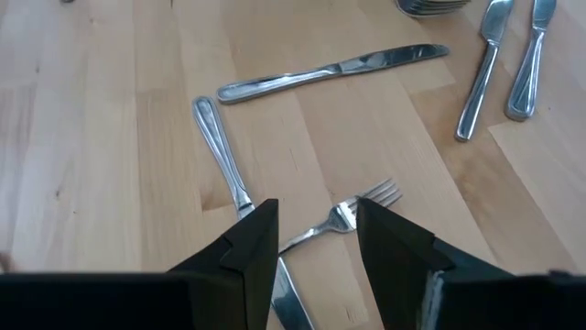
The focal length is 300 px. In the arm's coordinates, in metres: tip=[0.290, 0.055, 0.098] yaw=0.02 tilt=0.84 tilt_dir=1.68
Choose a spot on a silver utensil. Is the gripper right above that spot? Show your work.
Silver utensil: pixel (291, 313)
Spot straight below the gripper: (321, 261)
Error right in the image ~ -0.020 m
Error up in the image ~ -0.032 m
Image right, in the arm's axes = (cos(yaw), sin(yaw)) = (cos(0.02), sin(0.02)) = (1.000, 0.020)
Image up, in the arm's axes = (-sin(yaw), cos(yaw)) = (-0.020, 1.000)
Move = error right * image right + error up * image up = -0.020 * (1.000, 0.020) + (-0.032) * (-0.020, 1.000) = (-0.019, -0.032) m
Target = tip + move = (0.290, 0.055) + (-0.019, -0.032) = (0.271, 0.023) m
Distance to move = sqrt((-0.019)**2 + (-0.032)**2) = 0.037 m
Lined up (within 0.02 m)? 0.037 >= 0.02, so no
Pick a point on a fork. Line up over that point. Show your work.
Fork: pixel (383, 192)
Spot straight below the gripper: (321, 261)
Error right in the image ~ 0.047 m
Error up in the image ~ 0.048 m
Image right, in the arm's axes = (cos(yaw), sin(yaw)) = (cos(0.02), sin(0.02)) = (1.000, 0.020)
Image up, in the arm's axes = (-sin(yaw), cos(yaw)) = (-0.020, 1.000)
Move = error right * image right + error up * image up = 0.047 * (1.000, 0.020) + 0.048 * (-0.020, 1.000) = (0.046, 0.049) m
Target = tip + move = (0.290, 0.055) + (0.046, 0.049) = (0.336, 0.104) m
Distance to move = sqrt(0.046**2 + 0.049**2) = 0.067 m
Lined up to begin with (within 0.02 m)? 0.067 >= 0.02, so no
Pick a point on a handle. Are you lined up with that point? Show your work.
Handle: pixel (467, 124)
Spot straight below the gripper: (321, 261)
Error right in the image ~ 0.122 m
Error up in the image ~ 0.106 m
Image right, in the arm's axes = (cos(yaw), sin(yaw)) = (cos(0.02), sin(0.02)) = (1.000, 0.020)
Image up, in the arm's axes = (-sin(yaw), cos(yaw)) = (-0.020, 1.000)
Move = error right * image right + error up * image up = 0.122 * (1.000, 0.020) + 0.106 * (-0.020, 1.000) = (0.120, 0.108) m
Target = tip + move = (0.290, 0.055) + (0.120, 0.108) = (0.410, 0.163) m
Distance to move = sqrt(0.120**2 + 0.108**2) = 0.161 m
Lined up (within 0.02 m)? 0.161 >= 0.02, so no
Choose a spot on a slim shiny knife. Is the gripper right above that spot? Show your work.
Slim shiny knife: pixel (241, 91)
Spot straight below the gripper: (321, 261)
Error right in the image ~ -0.065 m
Error up in the image ~ 0.144 m
Image right, in the arm's axes = (cos(yaw), sin(yaw)) = (cos(0.02), sin(0.02)) = (1.000, 0.020)
Image up, in the arm's axes = (-sin(yaw), cos(yaw)) = (-0.020, 1.000)
Move = error right * image right + error up * image up = -0.065 * (1.000, 0.020) + 0.144 * (-0.020, 1.000) = (-0.068, 0.143) m
Target = tip + move = (0.290, 0.055) + (-0.068, 0.143) = (0.222, 0.198) m
Distance to move = sqrt((-0.068)**2 + 0.143**2) = 0.158 m
Lined up (within 0.02 m)? 0.158 >= 0.02, so no
